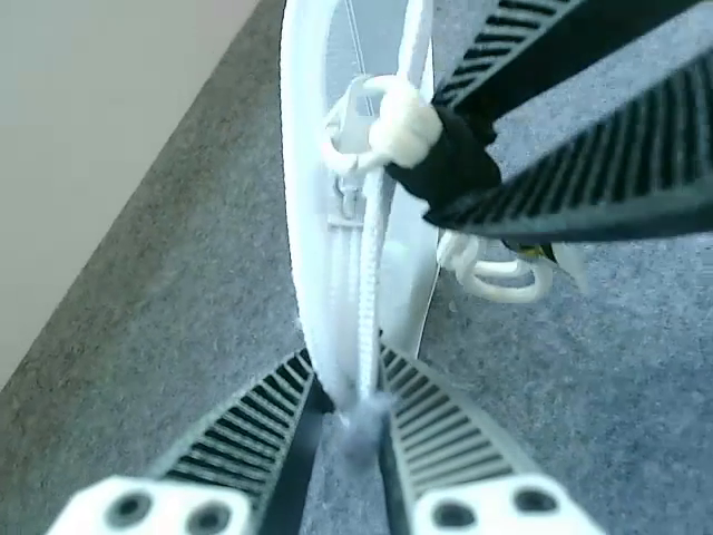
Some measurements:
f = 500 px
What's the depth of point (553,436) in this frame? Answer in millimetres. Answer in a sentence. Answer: The image puts point (553,436) at a depth of 256 millimetres.
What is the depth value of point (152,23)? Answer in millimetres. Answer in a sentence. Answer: Point (152,23) lies at roughly 481 millimetres from the camera.
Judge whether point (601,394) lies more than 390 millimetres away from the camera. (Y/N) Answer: N
